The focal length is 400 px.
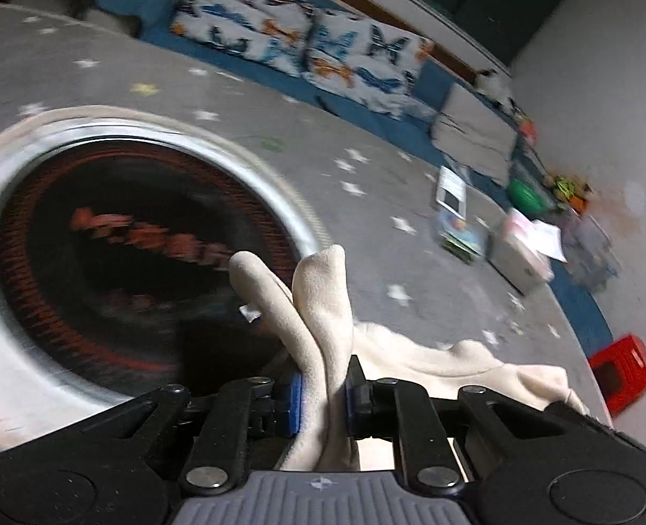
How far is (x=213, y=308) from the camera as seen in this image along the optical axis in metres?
0.24

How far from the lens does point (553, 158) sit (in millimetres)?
2346

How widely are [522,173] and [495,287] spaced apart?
2213 millimetres

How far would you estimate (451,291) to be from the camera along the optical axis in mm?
403

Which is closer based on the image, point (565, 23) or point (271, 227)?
point (271, 227)

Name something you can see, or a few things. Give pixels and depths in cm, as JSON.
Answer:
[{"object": "garment", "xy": [321, 298], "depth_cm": 15.8}, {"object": "red crate", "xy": [624, 378], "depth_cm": 135.6}, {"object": "hob", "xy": [135, 255], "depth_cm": 23.3}]

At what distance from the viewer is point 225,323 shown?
0.781ft

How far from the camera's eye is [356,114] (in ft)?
5.55

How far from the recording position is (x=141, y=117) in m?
0.32

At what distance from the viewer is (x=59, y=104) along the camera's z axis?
0.28 m

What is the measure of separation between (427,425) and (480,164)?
2.35 metres

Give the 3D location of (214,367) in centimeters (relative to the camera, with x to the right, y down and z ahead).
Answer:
(-6.2, 5.9, 21.4)

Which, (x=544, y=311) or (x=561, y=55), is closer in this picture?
(x=544, y=311)

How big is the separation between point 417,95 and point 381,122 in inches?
16.96

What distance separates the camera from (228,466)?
6.3 cm

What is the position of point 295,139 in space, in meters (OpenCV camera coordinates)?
(-0.032, -0.143, 0.446)

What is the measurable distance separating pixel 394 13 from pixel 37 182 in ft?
8.55

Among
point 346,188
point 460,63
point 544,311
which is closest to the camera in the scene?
point 346,188
